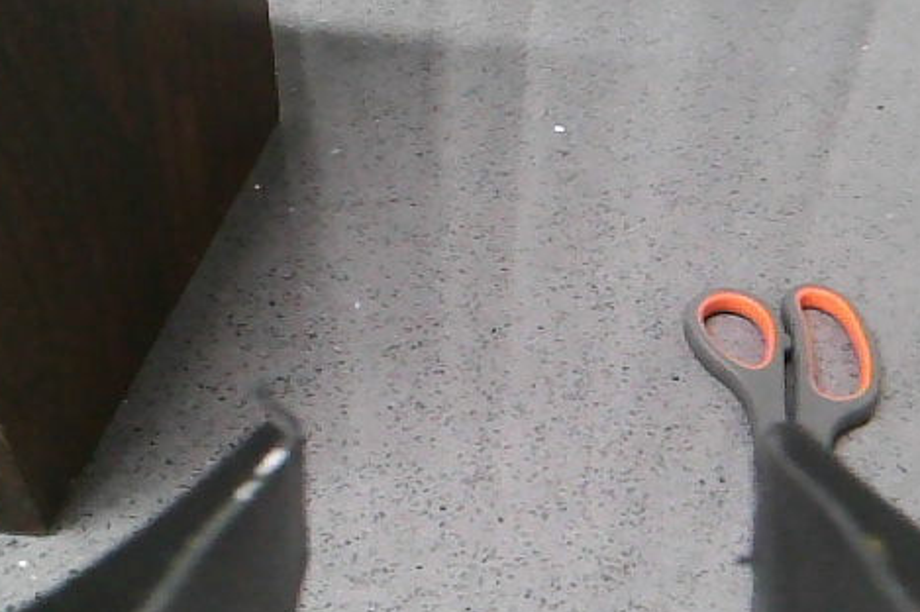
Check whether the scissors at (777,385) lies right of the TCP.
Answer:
yes
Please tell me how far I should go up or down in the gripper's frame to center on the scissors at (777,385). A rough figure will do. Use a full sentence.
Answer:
For the arm to point straight at the scissors at (777,385), its up/down shift in the gripper frame is 12 centimeters down.
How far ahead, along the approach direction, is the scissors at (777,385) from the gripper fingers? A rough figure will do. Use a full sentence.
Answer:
Only counting the approach direction, the scissors at (777,385) is forward of the fingertip plane by 22 centimeters.
